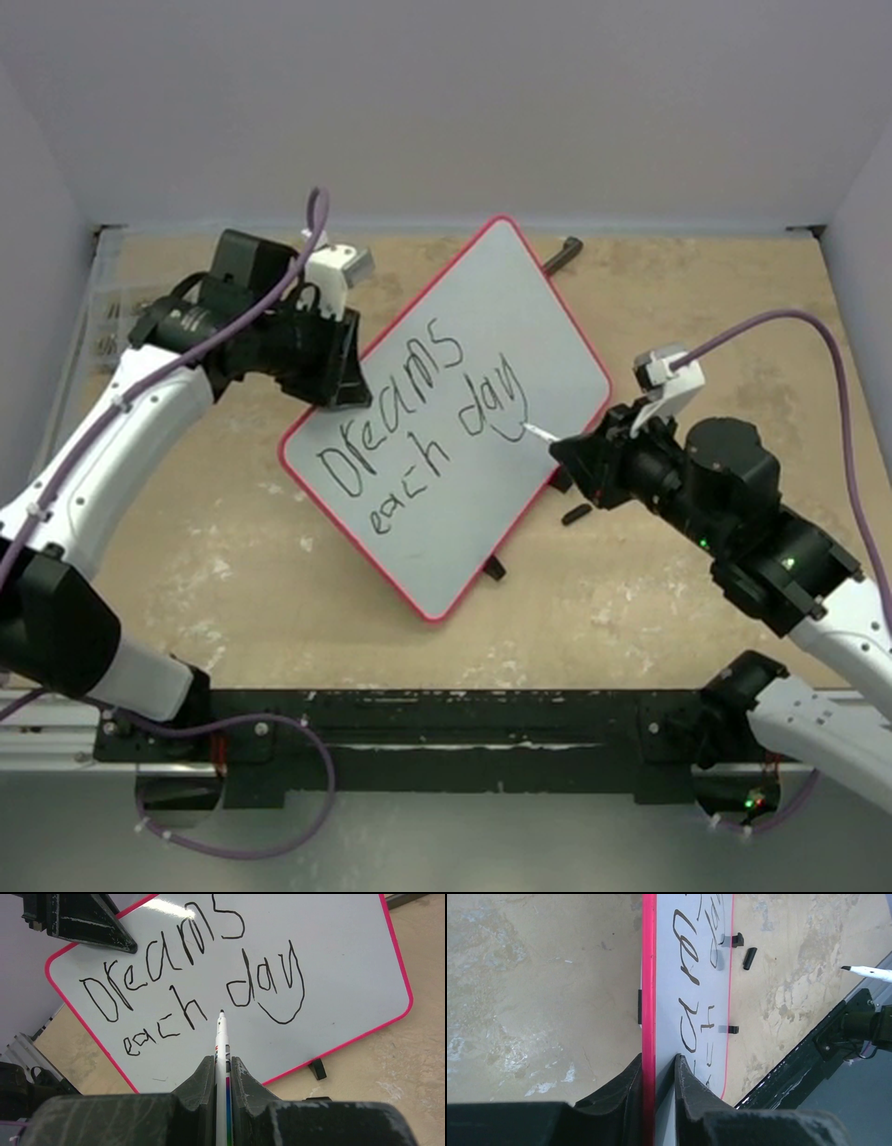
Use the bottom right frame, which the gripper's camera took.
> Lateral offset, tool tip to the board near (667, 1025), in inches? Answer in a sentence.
It comes to 0.2 inches right.
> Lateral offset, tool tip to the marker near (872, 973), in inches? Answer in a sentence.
It comes to 6.8 inches right.
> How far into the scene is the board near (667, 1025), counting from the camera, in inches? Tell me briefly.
5.0 inches, roughly.
